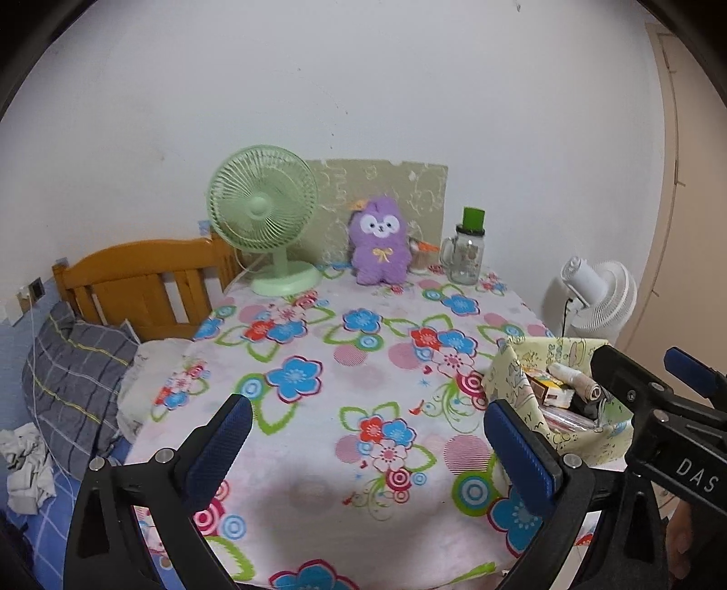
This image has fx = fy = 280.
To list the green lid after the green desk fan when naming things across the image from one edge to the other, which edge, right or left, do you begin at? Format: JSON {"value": "left"}
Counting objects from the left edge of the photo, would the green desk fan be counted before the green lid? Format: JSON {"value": "yes"}
